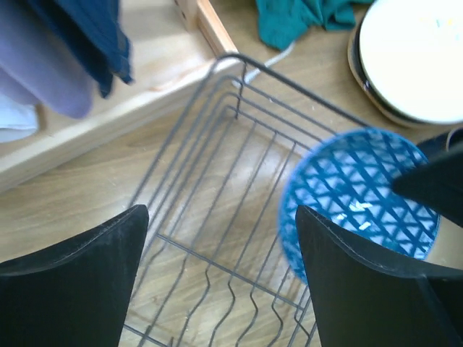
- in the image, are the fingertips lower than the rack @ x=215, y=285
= no
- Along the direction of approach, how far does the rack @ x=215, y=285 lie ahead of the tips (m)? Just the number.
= 0.045
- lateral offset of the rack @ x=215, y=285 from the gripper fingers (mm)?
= left by 16
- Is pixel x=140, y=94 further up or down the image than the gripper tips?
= up
